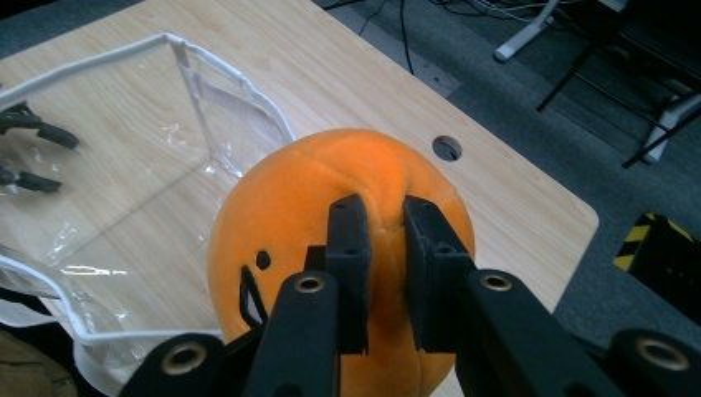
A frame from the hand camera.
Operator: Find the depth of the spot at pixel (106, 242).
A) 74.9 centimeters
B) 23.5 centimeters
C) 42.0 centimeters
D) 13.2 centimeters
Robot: C
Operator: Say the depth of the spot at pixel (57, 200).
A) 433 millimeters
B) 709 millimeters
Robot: A
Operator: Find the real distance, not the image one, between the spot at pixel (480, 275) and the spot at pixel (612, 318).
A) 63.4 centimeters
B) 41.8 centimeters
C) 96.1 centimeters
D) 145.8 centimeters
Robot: D
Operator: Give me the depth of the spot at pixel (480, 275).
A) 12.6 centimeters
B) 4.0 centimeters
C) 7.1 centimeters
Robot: C
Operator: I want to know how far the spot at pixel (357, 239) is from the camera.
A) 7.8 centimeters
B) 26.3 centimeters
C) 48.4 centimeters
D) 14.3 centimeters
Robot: A
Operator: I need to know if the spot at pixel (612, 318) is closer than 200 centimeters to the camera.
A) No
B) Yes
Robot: B
